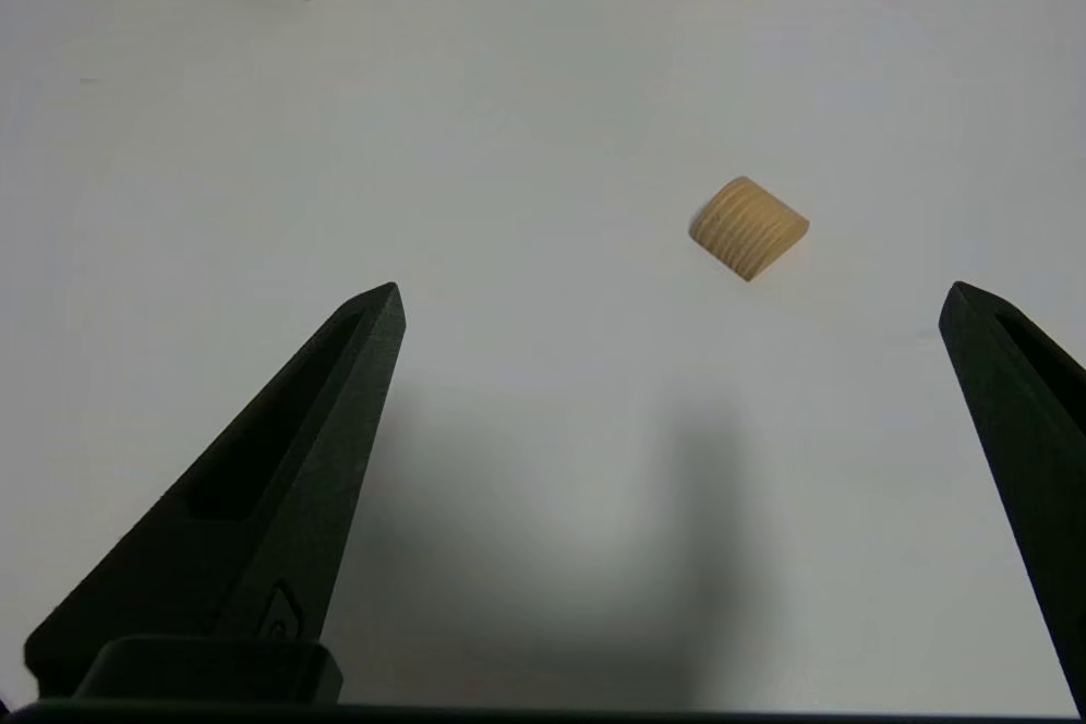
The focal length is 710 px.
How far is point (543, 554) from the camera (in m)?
0.194
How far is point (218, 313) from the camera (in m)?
0.223
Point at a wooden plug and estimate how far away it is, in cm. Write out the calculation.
Position in the image: (747, 228)
Endpoints: (710, 199), (782, 255)
Span in the image = √((782 − 710)² + (255 − 199)²) = 91 px
True span ≈ 3.3 cm
Distance = focal length × true span / span in the image = 710 × 3.3 / 91 = 25.7 cm
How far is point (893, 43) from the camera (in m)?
0.376
